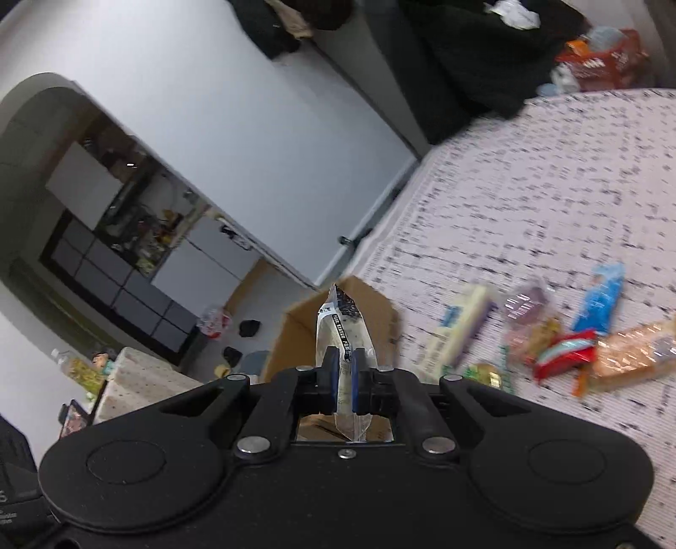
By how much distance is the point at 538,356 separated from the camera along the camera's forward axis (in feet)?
0.703

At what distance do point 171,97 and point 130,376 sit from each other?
1.122 metres

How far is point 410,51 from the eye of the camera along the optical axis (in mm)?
456

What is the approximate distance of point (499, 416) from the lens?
6.9 cm

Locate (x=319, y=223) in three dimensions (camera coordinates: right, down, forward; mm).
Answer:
(-128, -256, 1469)

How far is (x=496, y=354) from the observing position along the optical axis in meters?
0.274

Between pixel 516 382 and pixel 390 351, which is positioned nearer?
pixel 516 382

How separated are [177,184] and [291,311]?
8.731 ft

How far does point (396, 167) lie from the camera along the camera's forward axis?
1586 mm

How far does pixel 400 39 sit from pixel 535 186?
1.185ft

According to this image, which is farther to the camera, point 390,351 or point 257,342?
point 257,342

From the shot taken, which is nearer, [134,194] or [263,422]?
[263,422]

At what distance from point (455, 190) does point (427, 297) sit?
0.197 m

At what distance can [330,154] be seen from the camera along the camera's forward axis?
4.655ft

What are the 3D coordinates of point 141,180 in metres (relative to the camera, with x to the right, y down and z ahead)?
(-1.777, -0.842, 2.224)

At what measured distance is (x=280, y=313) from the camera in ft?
5.884

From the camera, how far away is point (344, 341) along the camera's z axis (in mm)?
130
